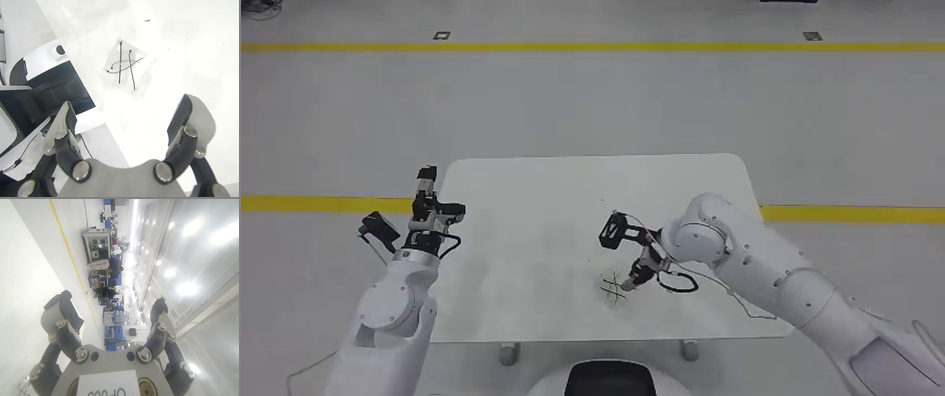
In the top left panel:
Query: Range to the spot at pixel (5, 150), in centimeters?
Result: Roughly 31.4 cm
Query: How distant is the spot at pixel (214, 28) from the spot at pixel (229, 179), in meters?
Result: Roughly 0.423 m
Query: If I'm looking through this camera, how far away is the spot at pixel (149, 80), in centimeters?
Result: Roughly 27.2 cm
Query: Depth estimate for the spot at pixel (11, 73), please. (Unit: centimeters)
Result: Roughly 70.9 cm
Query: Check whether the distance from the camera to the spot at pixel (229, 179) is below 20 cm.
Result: No
